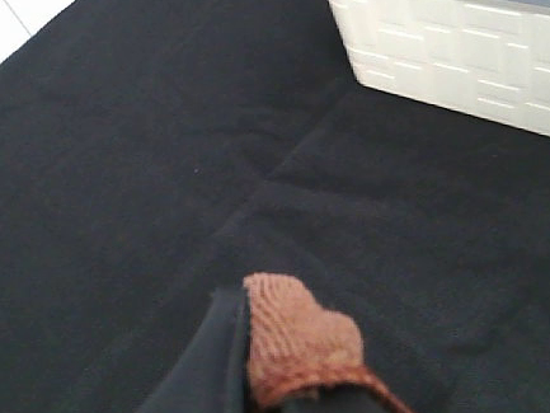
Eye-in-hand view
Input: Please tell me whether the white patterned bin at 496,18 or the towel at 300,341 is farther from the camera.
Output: The white patterned bin.
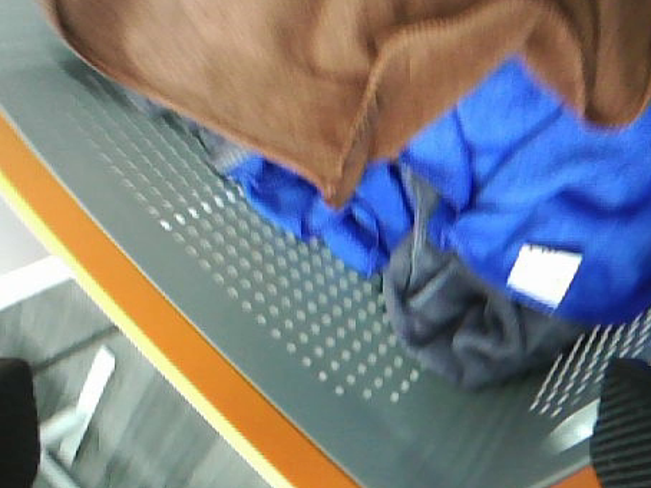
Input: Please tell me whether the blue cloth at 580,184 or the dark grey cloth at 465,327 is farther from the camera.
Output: The dark grey cloth.
